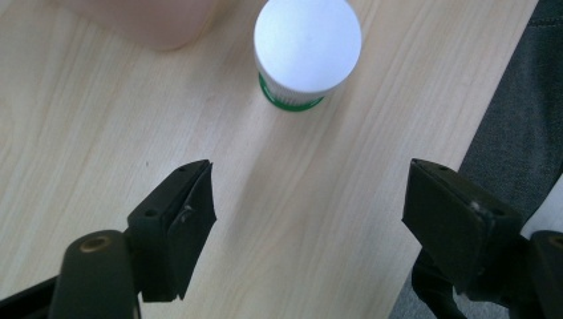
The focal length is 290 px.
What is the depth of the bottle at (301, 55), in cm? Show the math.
Actual size ≈ 3.9 cm
Edges: (255, 55), (359, 55)
Apparent size = 359 - 255 = 104 px
Distance from the camera = focal length · actual size / apparent size = 290 · 3.9 / 104 = 10.9 cm
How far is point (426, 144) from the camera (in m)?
0.168
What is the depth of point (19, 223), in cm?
15.4
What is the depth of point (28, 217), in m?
0.154
